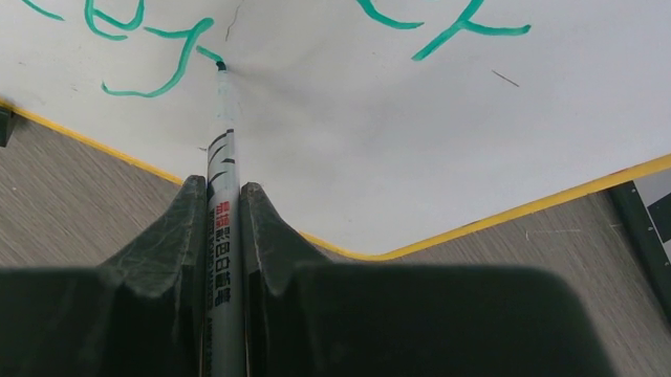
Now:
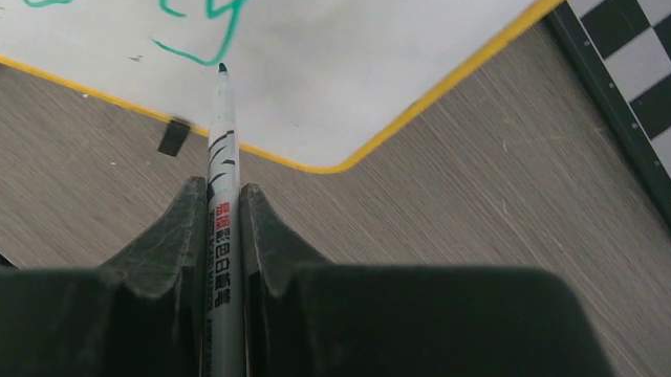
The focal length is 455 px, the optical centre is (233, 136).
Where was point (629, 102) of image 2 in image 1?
[647, 206]
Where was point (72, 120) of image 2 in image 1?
[115, 186]
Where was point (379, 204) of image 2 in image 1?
hidden
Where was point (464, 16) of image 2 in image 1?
[552, 167]
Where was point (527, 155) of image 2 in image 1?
[546, 245]
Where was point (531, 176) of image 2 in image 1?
[547, 264]
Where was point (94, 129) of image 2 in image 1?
[136, 195]
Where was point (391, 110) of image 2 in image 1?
[451, 222]
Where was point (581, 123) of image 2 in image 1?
[597, 218]
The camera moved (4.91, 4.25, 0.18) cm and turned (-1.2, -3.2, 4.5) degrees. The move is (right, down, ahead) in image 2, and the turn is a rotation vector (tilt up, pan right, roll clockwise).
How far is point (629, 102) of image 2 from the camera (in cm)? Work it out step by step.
Match in image 1: (647, 206)
Lens distortion: small
With the camera's turn undone = (647, 206) rotated by (1.2, 3.2, -4.5) degrees = (699, 164)
Shift in x = 699 − 629 = 70 px
Pixels from centre = 699 − 233 = 466 px
Depth = (focal length × move right − pixels from centre × move ahead) / shift = (455 × 4.91 − 466 × 0.18) / 70 = (2234.05 − 83.88) / 70 = 2150.17 / 70 = 30.7 cm
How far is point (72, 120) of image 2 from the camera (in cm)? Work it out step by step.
Match in image 1: (115, 186)
Lens distortion: small
With the camera's turn undone = (115, 186) rotated by (1.2, 3.2, -4.5) degrees = (146, 184)
Shift in x = 146 − 72 = 74 px
Pixels from centre = 146 − 233 = -87 px
Depth = (focal length × move right − pixels from centre × move ahead) / shift = (455 × 4.91 − (-87) × 0.18) / 74 = (2234.05 − (-15.66)) / 74 = 2249.71 / 74 = 30.4 cm
